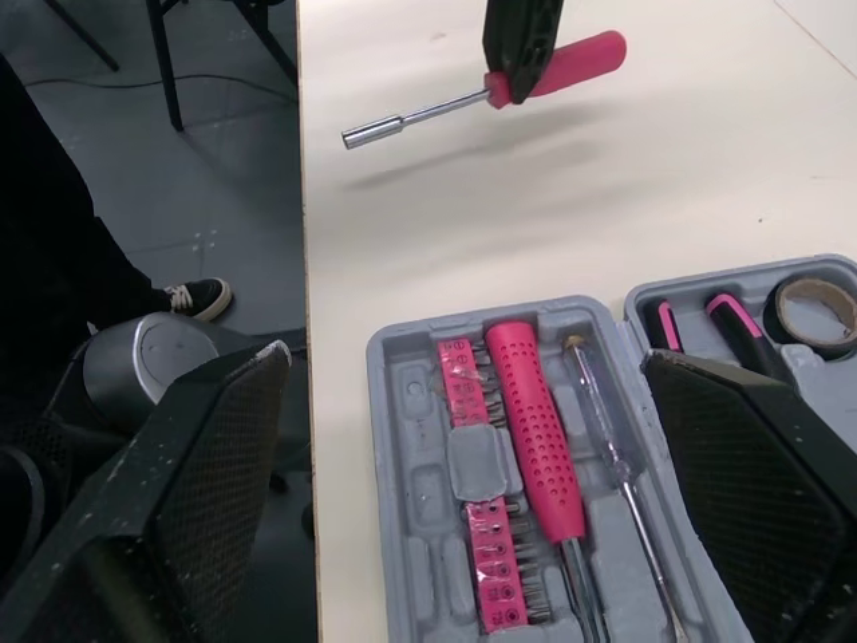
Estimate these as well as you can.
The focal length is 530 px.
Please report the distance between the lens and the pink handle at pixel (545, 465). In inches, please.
roughly 8.5 in
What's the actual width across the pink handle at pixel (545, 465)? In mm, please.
roughly 22 mm
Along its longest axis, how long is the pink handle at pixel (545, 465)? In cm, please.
roughly 10.0 cm
